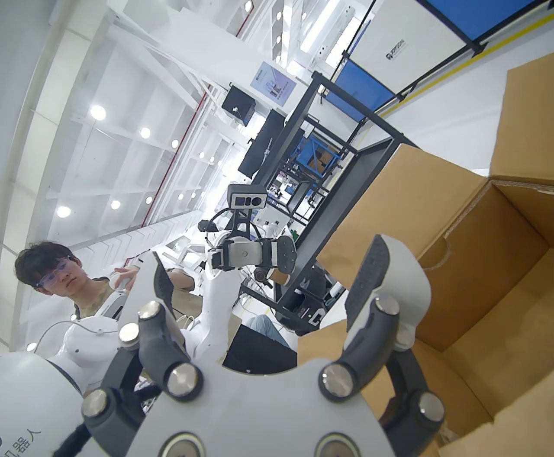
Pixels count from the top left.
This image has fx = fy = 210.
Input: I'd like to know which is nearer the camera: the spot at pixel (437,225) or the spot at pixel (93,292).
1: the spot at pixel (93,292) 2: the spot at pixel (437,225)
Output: 2
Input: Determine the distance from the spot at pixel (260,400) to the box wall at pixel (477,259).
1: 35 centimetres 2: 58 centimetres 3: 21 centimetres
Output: 1
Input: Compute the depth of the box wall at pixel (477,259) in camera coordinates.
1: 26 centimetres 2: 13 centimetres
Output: 1
